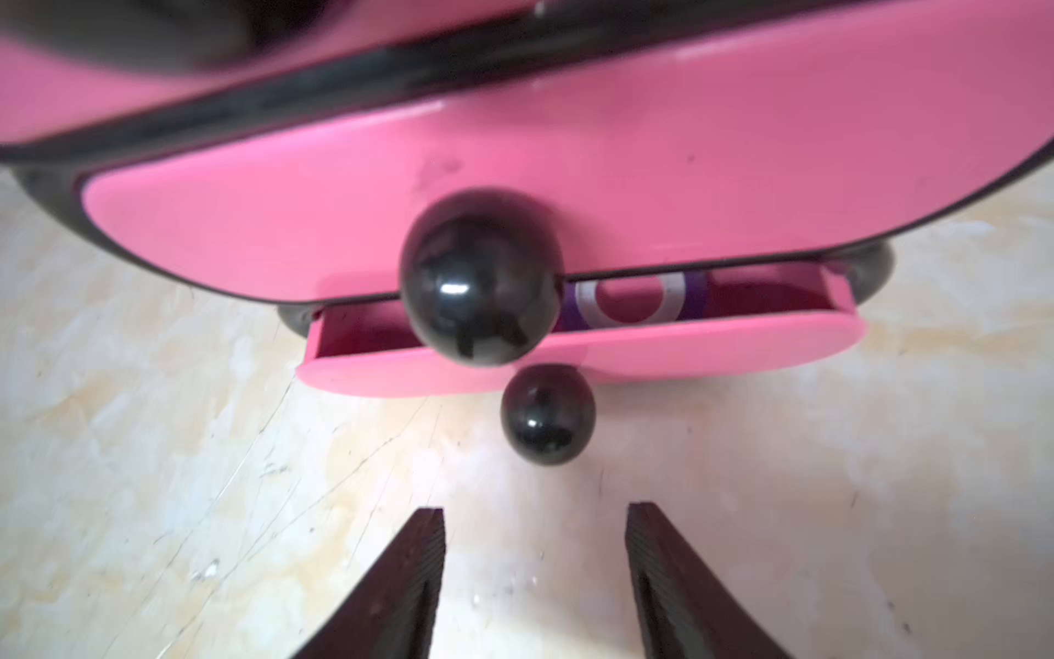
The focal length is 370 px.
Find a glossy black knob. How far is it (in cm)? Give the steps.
Pixel: (565, 424)
Edge pixels: (501, 414), (595, 414)
Span in the image = 595 − 501 = 94 px
Physical span ≈ 2.7 cm
Depth = focal length × physical span / span in the image = 370 × 2.7 / 94 = 10.6 cm
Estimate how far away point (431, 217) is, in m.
0.06
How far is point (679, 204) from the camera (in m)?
0.07
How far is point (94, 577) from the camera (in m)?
0.18
